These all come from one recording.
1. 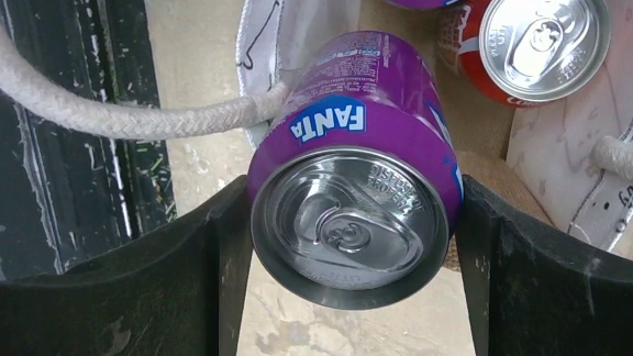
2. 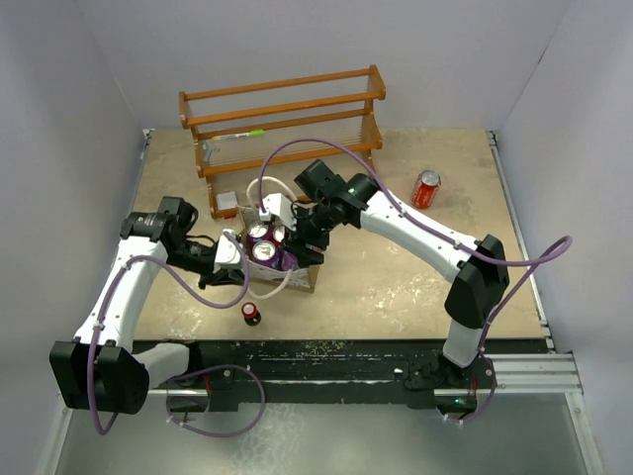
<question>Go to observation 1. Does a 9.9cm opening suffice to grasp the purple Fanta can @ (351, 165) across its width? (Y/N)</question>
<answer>Y</answer>
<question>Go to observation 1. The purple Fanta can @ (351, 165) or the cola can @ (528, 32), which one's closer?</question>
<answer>the purple Fanta can</answer>
